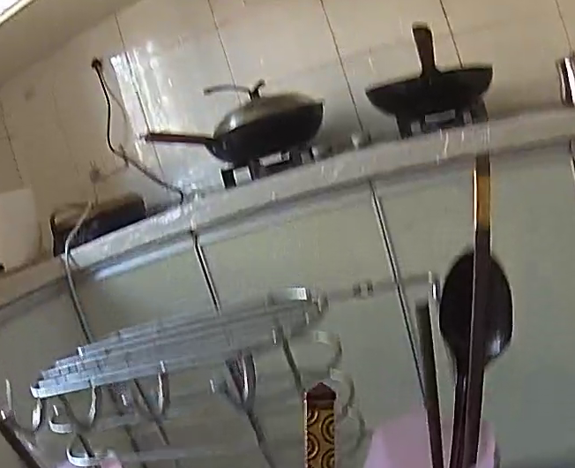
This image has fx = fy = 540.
The estimated depth of the point at <360, 138> from the camera is five feet.
Between the black spoon at <474, 317> and the point at <175, 253>, the one that lies farther from the camera is the point at <175, 253>.
In the depth comparison of the point at <221, 58> and the point at <365, 384>, the closer one is the point at <365, 384>.
Seen from the camera, the point at <60, 189> lies at a depth of six feet.
The black spoon at <474, 317> and the point at <365, 384> sit about three feet from each other.
The point at <30, 257> is at a depth of four feet.
Going straight from the point at <60, 189> to the point at <151, 245> covers three feet.
